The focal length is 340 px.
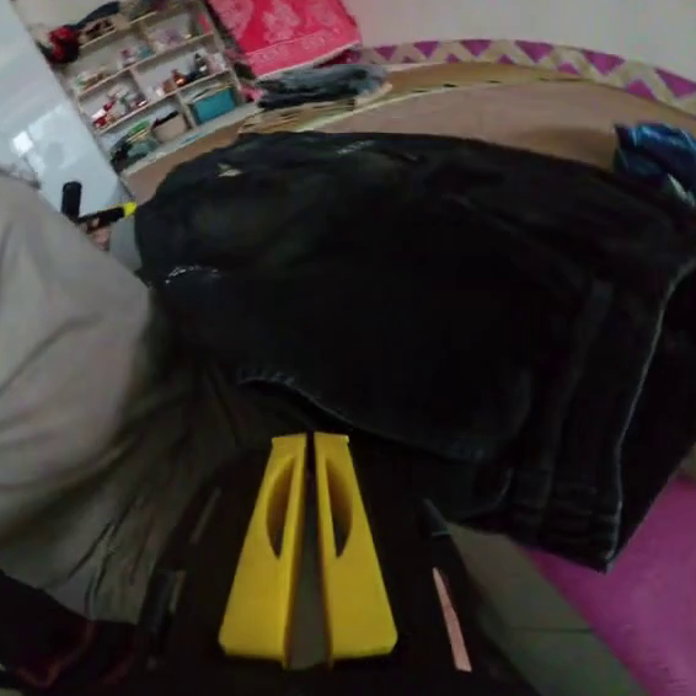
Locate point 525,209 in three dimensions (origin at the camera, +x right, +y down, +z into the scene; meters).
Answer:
(0.210, -0.173, 0.383)

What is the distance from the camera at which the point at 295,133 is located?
38.22 inches

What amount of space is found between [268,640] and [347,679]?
17mm

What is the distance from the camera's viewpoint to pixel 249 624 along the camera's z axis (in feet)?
0.16

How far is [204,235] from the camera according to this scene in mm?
628

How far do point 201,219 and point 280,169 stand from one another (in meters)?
0.20

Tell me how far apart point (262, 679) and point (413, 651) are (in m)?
0.03

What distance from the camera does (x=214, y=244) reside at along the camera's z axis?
0.58 meters

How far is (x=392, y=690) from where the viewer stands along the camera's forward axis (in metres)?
0.04

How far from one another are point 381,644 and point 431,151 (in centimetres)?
73.0

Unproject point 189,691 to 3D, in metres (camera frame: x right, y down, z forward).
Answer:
(-0.024, 0.052, 0.032)

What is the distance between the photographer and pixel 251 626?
4.8cm

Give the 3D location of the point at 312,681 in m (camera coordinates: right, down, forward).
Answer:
(-0.004, 0.050, 0.036)

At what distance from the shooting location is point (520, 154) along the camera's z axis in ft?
1.81

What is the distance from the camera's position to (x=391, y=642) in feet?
0.15

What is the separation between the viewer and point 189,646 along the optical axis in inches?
1.67
